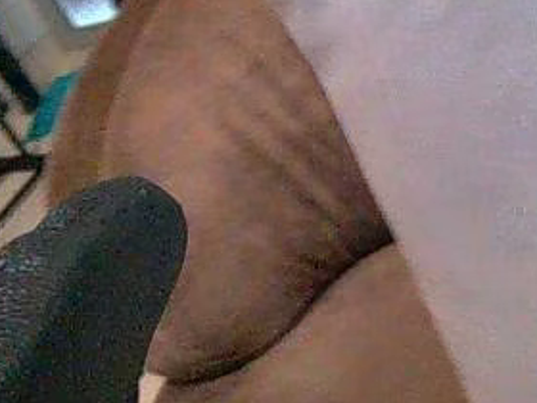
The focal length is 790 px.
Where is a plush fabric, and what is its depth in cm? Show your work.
Position in the image: (221, 114)
Opposite edges: (125, 16), (286, 329)
Size in pixels = sqrt((286 - 125)^2 + (329 - 16)^2) = 352 px
Real size: about 32.3 cm
Distance from the camera = focal length * real size / size in pixels = 790 * 32.3 / 352 = 72.5 cm
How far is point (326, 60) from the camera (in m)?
0.25
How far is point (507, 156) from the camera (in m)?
0.23
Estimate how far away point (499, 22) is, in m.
0.21
